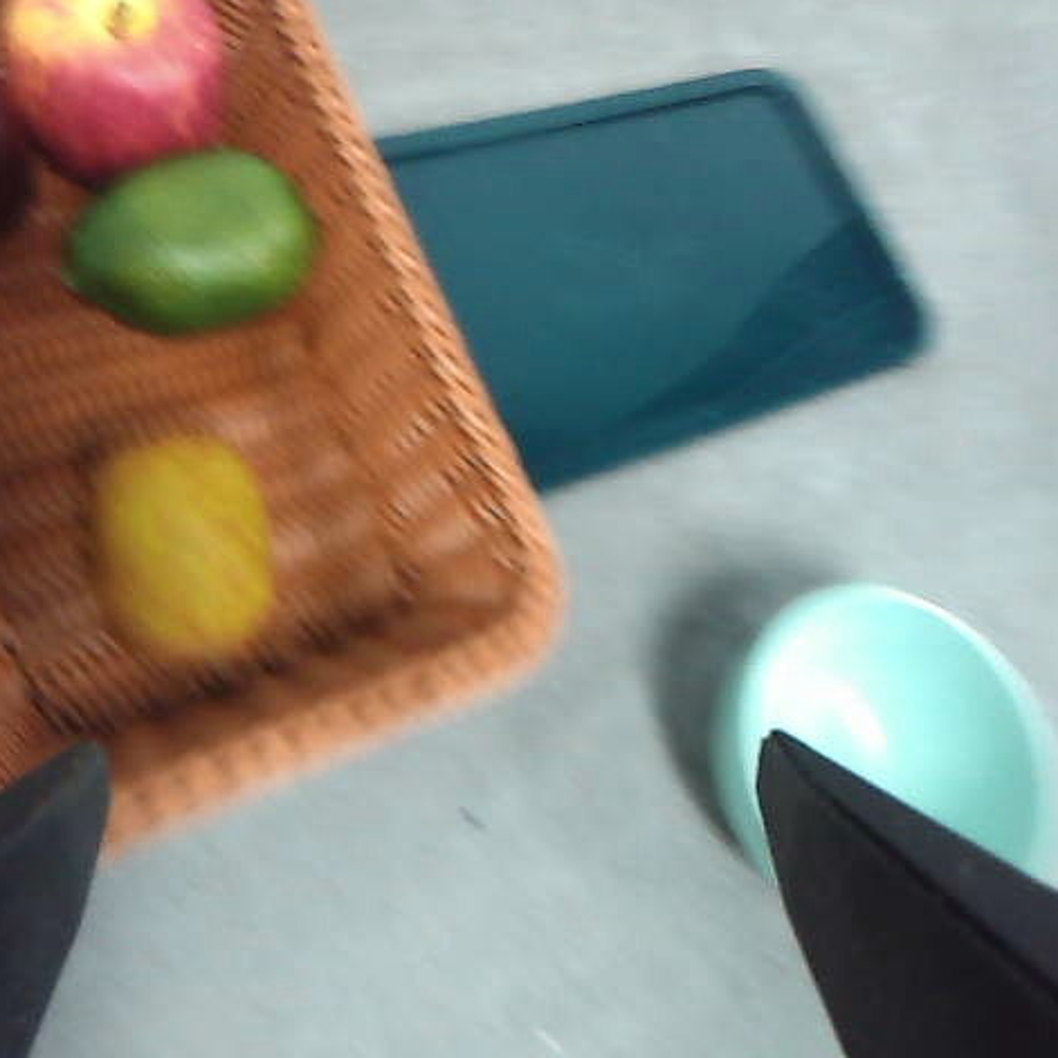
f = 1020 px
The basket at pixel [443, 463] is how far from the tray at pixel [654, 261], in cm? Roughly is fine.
About 17 centimetres.
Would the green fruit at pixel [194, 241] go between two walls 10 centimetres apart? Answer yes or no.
Yes
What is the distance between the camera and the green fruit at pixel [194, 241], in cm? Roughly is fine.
It's 33 centimetres away.
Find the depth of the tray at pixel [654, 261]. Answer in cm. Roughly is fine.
45 centimetres from the camera.
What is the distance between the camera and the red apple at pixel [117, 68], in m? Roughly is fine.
About 0.32 metres.
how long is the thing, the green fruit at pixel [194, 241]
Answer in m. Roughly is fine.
Estimated 0.08 metres.
